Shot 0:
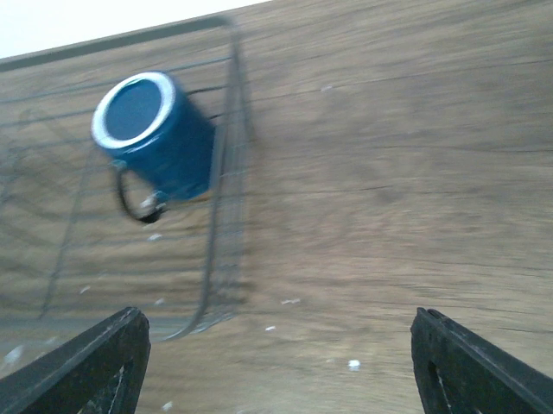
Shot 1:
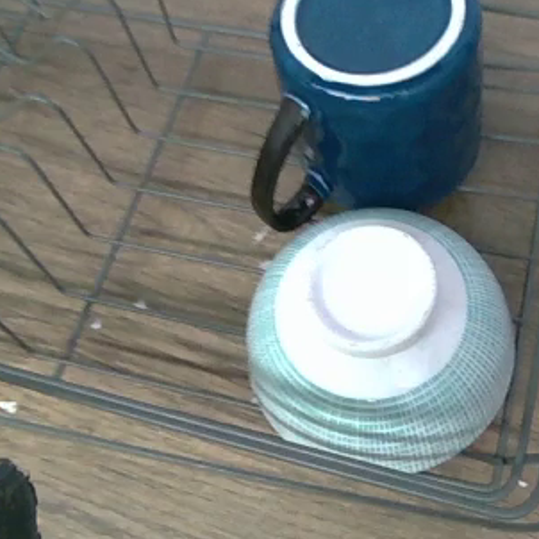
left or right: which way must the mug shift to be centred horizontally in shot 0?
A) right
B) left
A
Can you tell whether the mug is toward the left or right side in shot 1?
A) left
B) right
B
